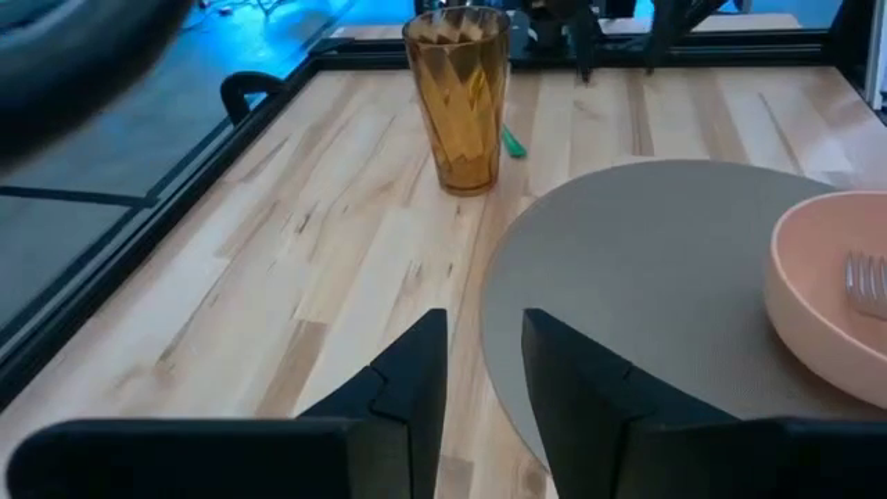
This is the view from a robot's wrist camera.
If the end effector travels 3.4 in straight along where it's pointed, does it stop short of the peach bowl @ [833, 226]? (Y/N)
Y
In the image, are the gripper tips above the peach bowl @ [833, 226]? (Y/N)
N
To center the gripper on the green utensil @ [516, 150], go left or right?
right
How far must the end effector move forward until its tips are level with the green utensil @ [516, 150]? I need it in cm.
41.8 cm
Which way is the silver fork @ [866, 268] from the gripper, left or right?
right
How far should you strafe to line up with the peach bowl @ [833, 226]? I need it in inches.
right by 10.2 in
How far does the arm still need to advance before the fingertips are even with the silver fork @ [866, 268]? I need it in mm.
196 mm
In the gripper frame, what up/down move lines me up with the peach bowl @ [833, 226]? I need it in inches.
down by 1.3 in
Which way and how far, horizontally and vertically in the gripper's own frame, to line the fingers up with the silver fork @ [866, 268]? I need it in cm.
right by 28.5 cm, down by 6.1 cm
